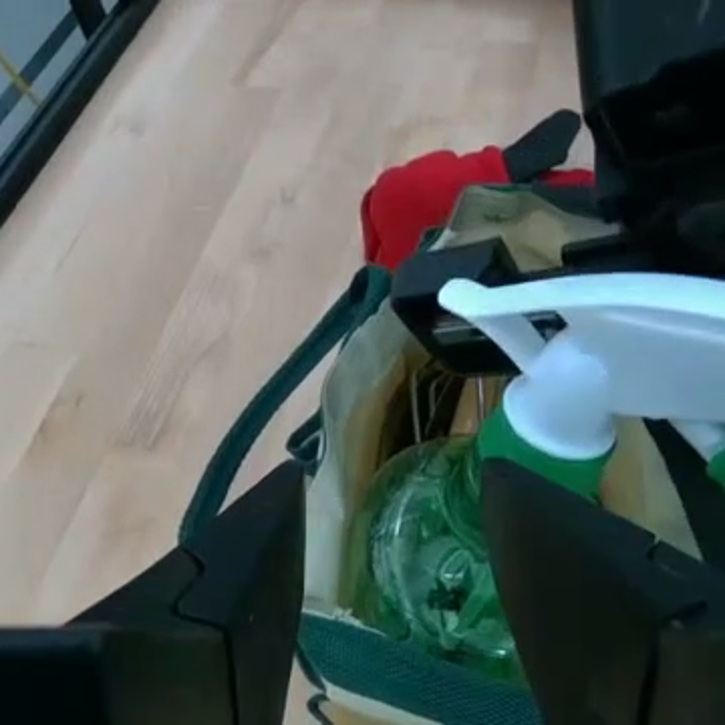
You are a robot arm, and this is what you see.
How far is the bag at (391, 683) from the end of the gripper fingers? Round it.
10 centimetres
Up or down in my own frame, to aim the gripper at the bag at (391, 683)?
down
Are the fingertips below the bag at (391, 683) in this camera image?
no
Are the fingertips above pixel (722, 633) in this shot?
yes
